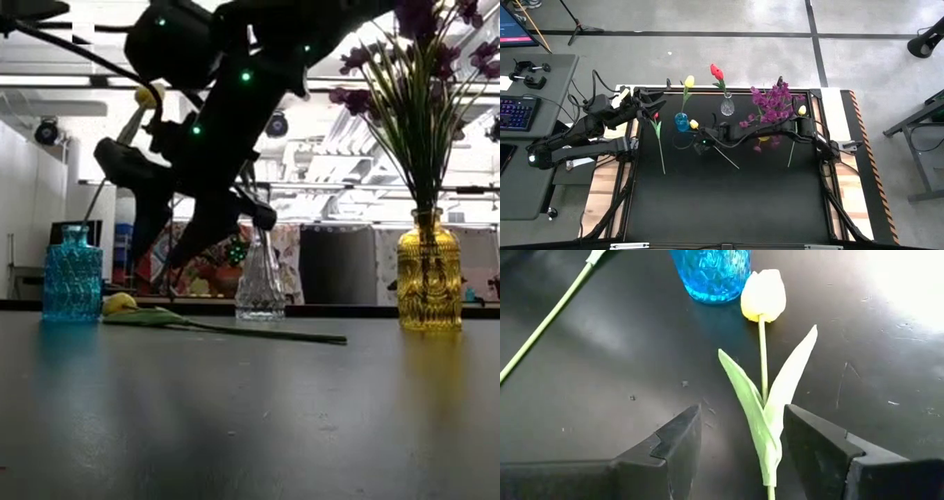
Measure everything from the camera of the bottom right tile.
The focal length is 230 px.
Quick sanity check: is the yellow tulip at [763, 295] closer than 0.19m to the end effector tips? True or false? True.
